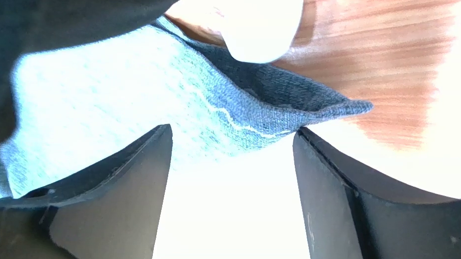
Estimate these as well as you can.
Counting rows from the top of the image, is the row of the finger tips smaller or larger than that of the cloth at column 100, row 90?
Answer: Larger.
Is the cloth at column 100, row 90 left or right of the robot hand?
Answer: Left.
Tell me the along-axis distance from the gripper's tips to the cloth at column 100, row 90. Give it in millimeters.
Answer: Around 77 millimetres.
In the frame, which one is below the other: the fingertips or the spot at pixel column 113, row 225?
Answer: The spot at pixel column 113, row 225.
